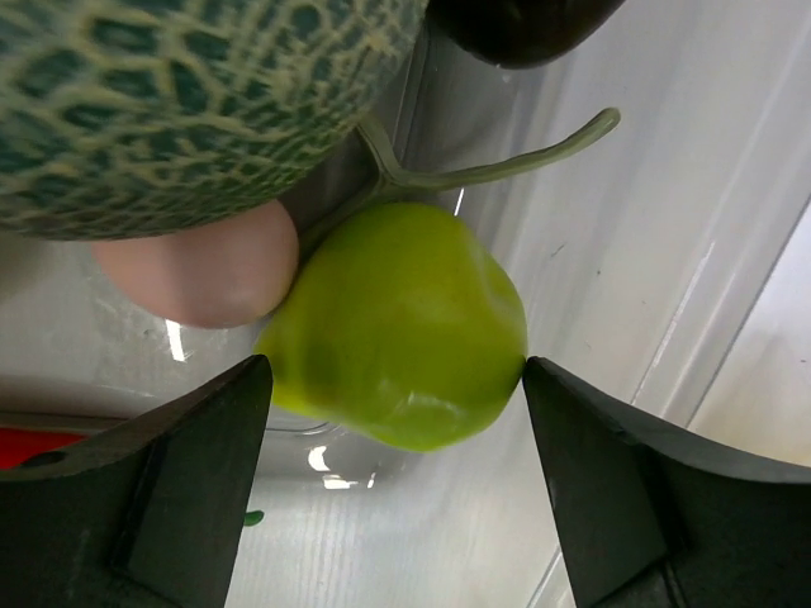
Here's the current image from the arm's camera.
<question>If a marble started at the melon and rolled straight toward the left edge of the photo, would it cross the photo's centre line?</question>
<answer>no</answer>
<question>Sweeping your eyes across this photo in one direction, from which side, right or left, should you start so that the green pear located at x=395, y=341 is seen before the melon?</question>
<answer>right</answer>
<question>Turn the image a quarter turn counterclockwise. Which of the melon or the green pear would then be further left?</question>
<answer>the melon</answer>
